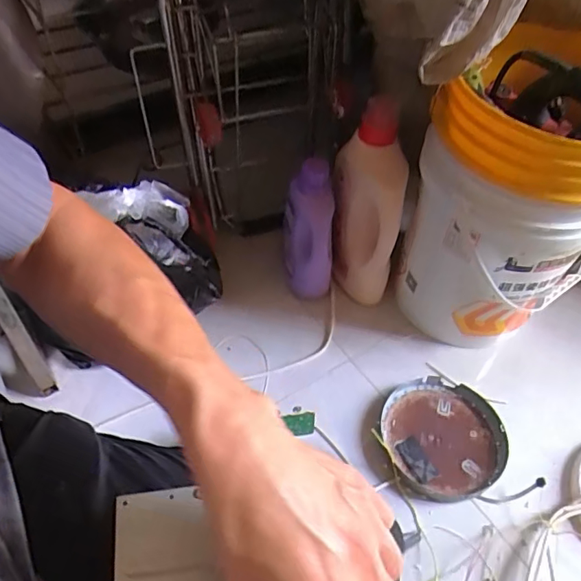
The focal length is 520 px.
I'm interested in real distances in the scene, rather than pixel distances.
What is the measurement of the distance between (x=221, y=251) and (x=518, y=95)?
1.918 ft

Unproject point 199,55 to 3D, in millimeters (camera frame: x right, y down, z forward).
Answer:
(-146, -375, 837)

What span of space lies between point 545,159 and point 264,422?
19.56 inches

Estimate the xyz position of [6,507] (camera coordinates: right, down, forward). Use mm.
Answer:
(-196, 150, 361)

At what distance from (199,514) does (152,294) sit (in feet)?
0.50

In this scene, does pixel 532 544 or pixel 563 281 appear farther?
pixel 563 281

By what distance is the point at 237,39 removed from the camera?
30.54 inches

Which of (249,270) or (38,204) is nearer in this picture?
(38,204)

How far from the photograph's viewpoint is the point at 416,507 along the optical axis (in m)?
0.79

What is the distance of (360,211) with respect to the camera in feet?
3.11

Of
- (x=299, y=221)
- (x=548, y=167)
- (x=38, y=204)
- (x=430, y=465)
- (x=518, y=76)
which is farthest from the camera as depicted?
(x=299, y=221)

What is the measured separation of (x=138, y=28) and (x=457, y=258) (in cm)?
66.6

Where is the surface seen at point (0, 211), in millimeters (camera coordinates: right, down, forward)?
(-169, -46, 306)

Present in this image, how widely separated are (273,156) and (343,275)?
264mm

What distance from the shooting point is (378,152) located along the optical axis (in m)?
0.86

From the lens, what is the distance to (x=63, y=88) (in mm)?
893

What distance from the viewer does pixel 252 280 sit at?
40.17 inches

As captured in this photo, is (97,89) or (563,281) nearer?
(563,281)

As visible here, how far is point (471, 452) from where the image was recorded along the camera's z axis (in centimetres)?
85.0

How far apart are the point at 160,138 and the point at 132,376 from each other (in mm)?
715

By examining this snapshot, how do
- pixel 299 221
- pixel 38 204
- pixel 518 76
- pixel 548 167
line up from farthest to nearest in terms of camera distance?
pixel 299 221
pixel 518 76
pixel 548 167
pixel 38 204

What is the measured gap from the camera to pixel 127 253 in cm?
35.4

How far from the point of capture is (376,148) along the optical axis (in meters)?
0.86
